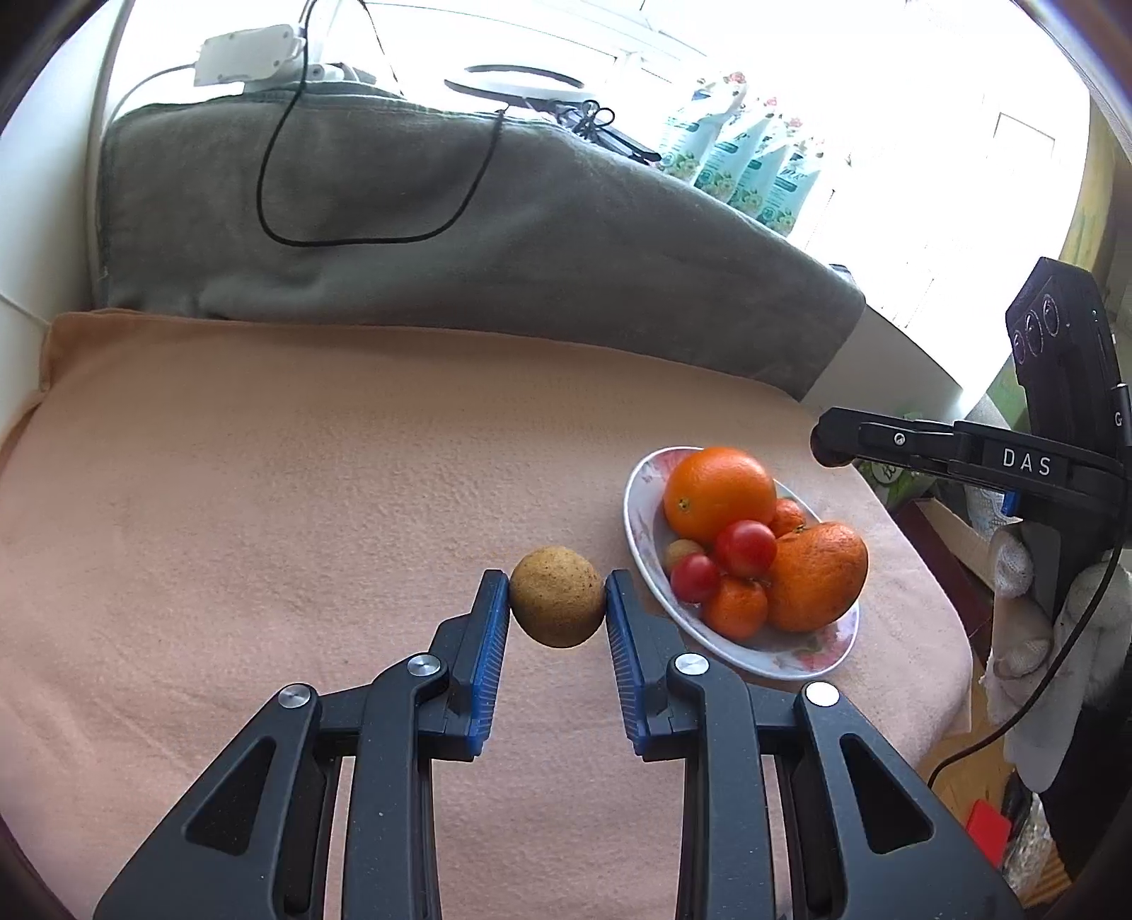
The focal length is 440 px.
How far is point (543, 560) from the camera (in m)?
0.118
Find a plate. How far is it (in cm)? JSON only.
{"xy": [640, 487], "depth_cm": 25.6}
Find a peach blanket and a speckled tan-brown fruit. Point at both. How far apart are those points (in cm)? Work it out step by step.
Peach blanket: pixel (282, 495), depth: about 19.9 cm
Speckled tan-brown fruit: pixel (558, 596), depth: about 11.1 cm
Gap in the image plane: about 14.8 cm
Depth gap = 19.9 - 11.1 = 8.8 cm
Distance = sqrt(gap in the image plane^2 + depth gap^2) = sqrt(14.8^2 + 8.8^2) = 17.2 cm
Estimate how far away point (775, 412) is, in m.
0.474
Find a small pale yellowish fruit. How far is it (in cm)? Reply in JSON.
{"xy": [684, 550], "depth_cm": 23.0}
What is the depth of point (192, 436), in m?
0.196
